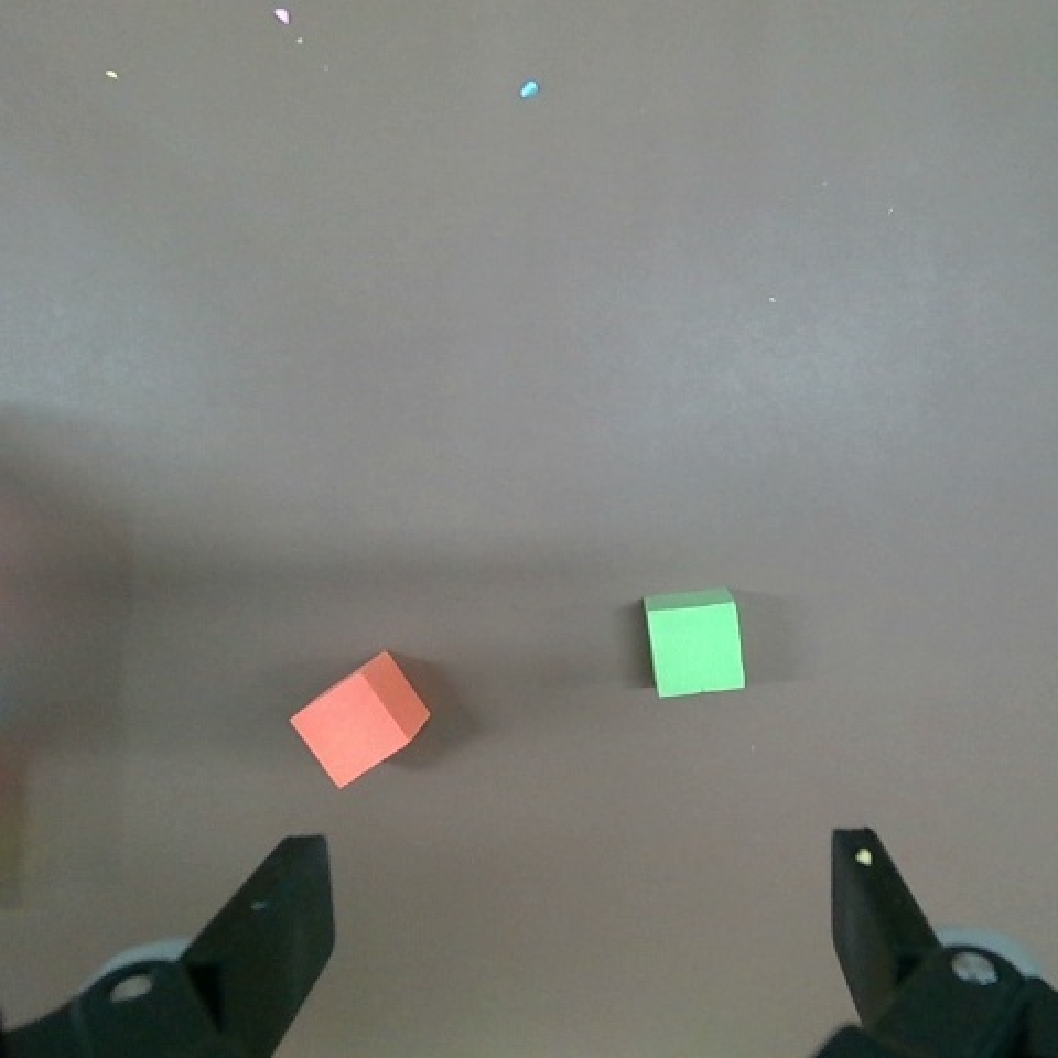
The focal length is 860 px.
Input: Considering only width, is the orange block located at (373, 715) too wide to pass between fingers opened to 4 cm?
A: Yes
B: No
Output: A: Yes
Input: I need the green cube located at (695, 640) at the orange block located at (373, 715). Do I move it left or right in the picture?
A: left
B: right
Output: A: left
